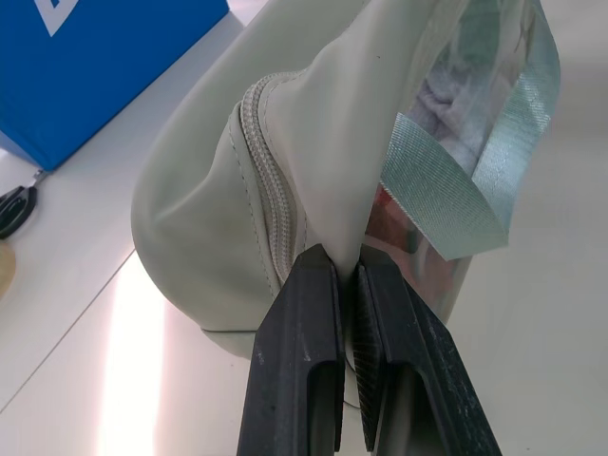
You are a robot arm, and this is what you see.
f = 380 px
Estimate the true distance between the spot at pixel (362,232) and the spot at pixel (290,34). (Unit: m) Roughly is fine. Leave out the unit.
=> 0.09
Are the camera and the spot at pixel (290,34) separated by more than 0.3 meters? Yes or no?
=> no
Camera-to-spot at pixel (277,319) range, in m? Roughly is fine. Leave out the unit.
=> 0.07
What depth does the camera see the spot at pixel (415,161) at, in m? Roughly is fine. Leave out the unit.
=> 0.10
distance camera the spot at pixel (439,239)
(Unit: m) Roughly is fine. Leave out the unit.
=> 0.12
